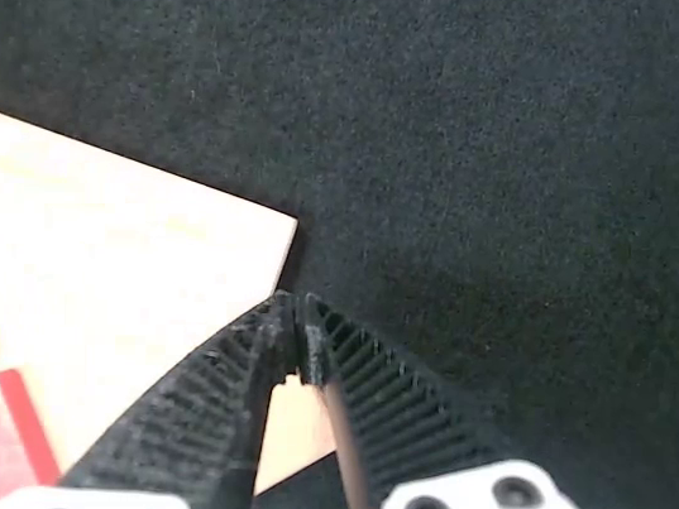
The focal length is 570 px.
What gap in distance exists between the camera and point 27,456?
141 millimetres

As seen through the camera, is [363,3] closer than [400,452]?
No

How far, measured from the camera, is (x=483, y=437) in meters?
0.090

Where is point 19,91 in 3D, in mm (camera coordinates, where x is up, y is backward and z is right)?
(43, -152, -85)

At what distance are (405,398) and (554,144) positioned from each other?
0.091 meters

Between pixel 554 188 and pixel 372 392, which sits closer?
pixel 372 392

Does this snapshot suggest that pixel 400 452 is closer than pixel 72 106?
Yes

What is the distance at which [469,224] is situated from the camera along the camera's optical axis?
0.153 m

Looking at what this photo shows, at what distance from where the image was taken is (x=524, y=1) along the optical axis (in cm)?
15.5

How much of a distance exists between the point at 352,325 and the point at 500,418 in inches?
2.26

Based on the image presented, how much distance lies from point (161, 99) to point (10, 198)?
0.153 feet

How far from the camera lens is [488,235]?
153mm

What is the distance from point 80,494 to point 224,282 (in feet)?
0.248

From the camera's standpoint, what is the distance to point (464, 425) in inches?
3.64

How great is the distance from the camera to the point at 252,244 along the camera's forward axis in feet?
0.486

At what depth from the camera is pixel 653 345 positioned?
0.153m

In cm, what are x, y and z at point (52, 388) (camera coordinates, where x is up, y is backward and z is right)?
(-3.4, -14.8, -7.3)

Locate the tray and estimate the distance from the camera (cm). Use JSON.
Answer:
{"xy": [134, 283], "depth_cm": 14.9}
